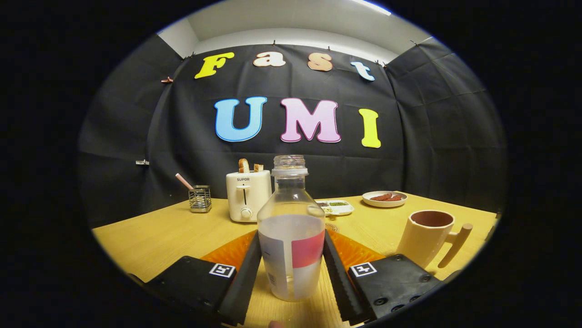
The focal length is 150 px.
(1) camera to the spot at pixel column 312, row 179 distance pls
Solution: Roughly 78.3 cm from the viewpoint.
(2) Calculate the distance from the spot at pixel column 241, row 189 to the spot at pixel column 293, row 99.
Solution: About 65.6 cm.
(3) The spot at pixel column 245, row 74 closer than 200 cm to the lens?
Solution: yes
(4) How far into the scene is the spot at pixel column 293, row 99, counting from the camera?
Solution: That's 76.1 cm.
